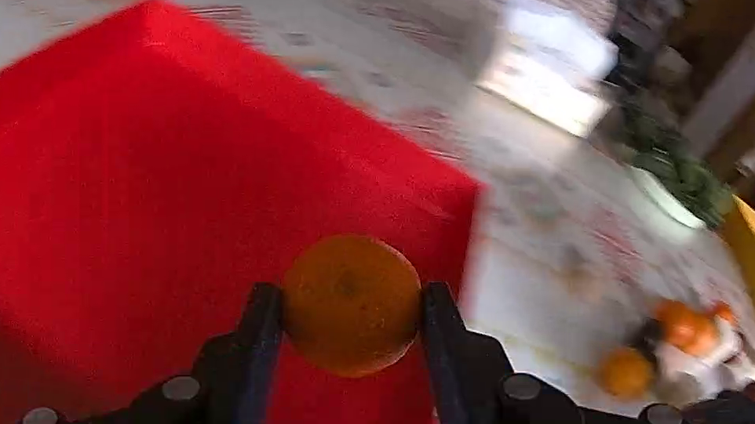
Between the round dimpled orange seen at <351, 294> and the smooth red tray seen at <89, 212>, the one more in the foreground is the round dimpled orange.
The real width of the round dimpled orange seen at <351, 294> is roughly 3.4 centimetres.
